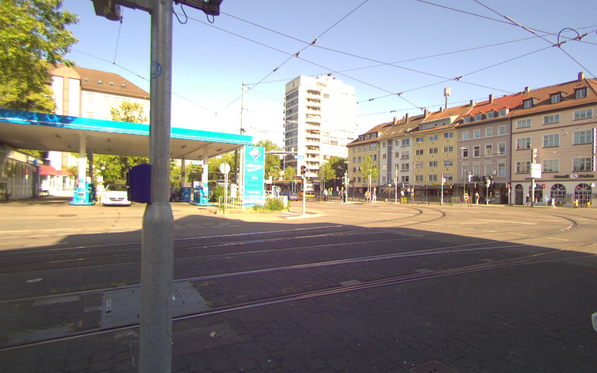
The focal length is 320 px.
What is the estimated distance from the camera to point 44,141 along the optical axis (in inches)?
1020

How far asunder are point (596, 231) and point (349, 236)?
925 cm

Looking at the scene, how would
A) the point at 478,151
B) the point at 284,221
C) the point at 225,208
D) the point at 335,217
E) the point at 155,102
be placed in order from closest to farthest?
the point at 155,102, the point at 284,221, the point at 335,217, the point at 225,208, the point at 478,151

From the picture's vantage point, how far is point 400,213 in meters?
18.4

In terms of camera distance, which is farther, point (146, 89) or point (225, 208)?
point (225, 208)

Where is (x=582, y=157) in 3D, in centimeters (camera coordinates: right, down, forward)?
(4134, -408, 4663)

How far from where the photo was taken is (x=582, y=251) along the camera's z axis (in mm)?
7533

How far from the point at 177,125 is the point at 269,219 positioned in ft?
35.5

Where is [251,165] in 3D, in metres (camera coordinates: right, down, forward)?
(-2.94, -1.28, 19.80)

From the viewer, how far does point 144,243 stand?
7.62 meters

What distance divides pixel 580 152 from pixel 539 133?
246 inches

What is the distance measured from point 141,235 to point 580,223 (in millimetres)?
17724

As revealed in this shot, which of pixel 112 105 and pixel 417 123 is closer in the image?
pixel 112 105

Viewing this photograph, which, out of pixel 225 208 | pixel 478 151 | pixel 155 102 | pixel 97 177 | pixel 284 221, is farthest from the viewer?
pixel 478 151

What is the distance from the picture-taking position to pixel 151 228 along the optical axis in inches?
435

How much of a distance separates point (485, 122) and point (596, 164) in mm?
17675

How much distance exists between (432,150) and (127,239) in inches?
2715

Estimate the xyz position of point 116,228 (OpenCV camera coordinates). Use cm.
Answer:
(-633, 141, 1106)

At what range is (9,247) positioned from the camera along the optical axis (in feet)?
22.6

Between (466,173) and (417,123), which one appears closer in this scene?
(466,173)

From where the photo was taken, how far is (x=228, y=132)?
2332cm

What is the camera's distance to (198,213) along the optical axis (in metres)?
16.6

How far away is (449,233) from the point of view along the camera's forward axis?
10199 mm
